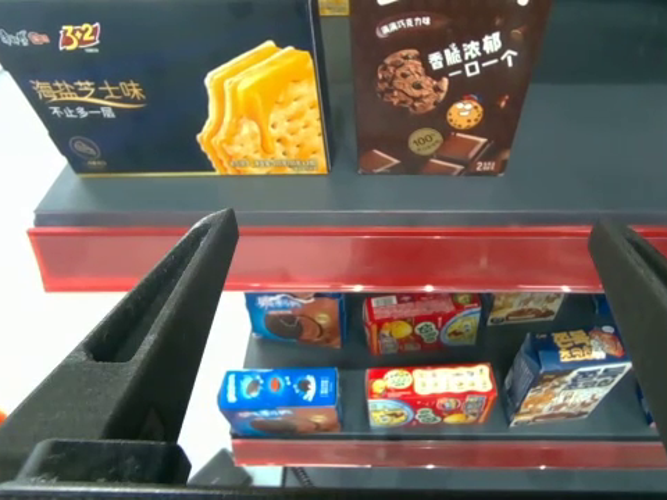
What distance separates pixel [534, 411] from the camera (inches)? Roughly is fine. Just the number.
21
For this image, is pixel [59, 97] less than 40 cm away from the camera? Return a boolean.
True
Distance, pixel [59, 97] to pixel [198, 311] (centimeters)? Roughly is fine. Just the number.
23
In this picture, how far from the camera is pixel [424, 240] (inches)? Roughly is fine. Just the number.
10
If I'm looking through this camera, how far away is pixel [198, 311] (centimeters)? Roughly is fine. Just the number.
11
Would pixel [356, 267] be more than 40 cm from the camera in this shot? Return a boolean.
False
